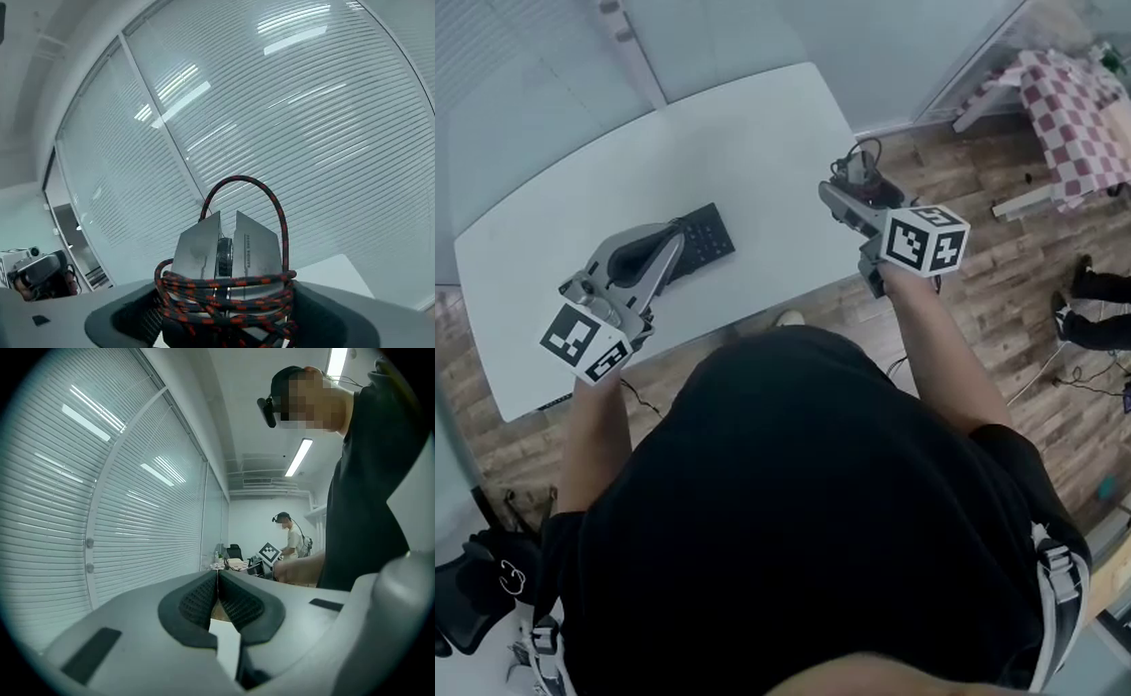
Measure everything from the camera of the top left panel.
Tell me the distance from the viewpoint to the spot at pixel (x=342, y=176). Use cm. 48.4 centimeters.
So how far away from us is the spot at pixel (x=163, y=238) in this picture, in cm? 71.5 centimeters.
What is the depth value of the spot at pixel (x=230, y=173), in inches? 24.4 inches.
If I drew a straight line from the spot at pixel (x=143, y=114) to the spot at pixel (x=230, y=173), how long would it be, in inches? 21.4 inches.
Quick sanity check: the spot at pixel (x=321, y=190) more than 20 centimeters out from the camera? Yes.
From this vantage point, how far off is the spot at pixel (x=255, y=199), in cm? 59.3 centimeters.
